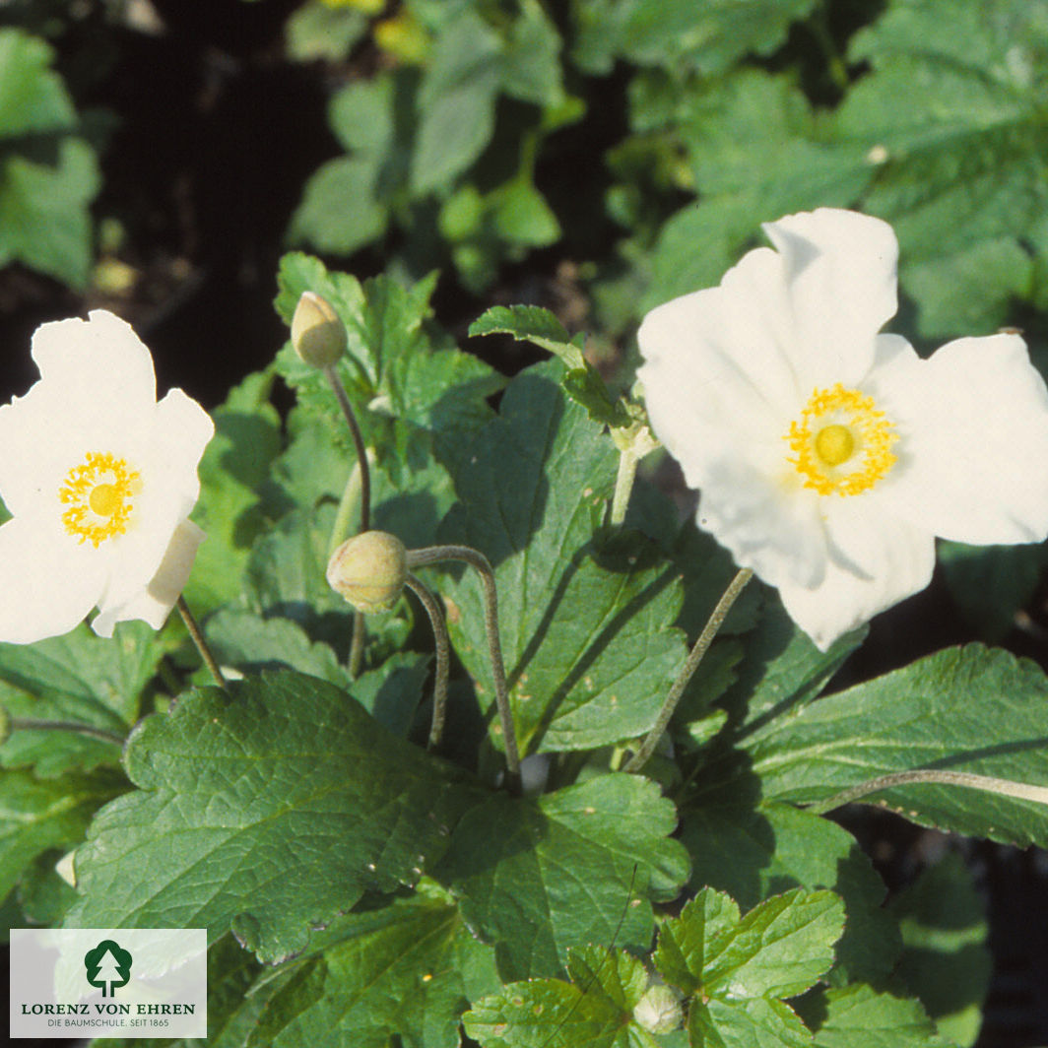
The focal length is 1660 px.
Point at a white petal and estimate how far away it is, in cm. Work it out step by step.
Pixel: (160, 492)
Edge pixels: (121, 604), (191, 400)
Apparent span = sqrt((191 - 121)^2 + (604 - 400)^2) = 216 px
Physical span ≈ 3.7 cm
Distance = focal length * physical span / apparent span = 1660 * 3.7 / 216 = 28.4 cm
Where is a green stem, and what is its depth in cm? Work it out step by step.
Pixel: (491, 638)
Edge pixels: (454, 546), (517, 787)
Apparent span = sqrt((517 - 454)^2 + (787 - 546)^2) = 249 px
Physical span ≈ 4.5 cm
Distance = focal length * physical span / apparent span = 1660 * 4.5 / 249 = 30.0 cm
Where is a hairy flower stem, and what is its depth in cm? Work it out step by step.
Pixel: (364, 502)
Edge pixels: (333, 366), (359, 672)
Apparent span = sqrt((359 - 333)^2 + (672 - 366)^2) = 307 px
Physical span ≈ 6.0 cm
Distance = focal length * physical span / apparent span = 1660 * 6.0 / 307 = 32.4 cm
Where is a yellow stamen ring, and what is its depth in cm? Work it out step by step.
Pixel: (841, 442)
Edge pixels: (828, 389), (854, 493)
Apparent span = sqrt((854 - 828)^2 + (493 - 389)^2) = 107 px
Physical span ≈ 1.9 cm
Distance = focal length * physical span / apparent span = 1660 * 1.9 / 107 = 29.5 cm
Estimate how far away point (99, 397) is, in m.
0.302
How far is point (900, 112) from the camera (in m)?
0.423
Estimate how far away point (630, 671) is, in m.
0.313
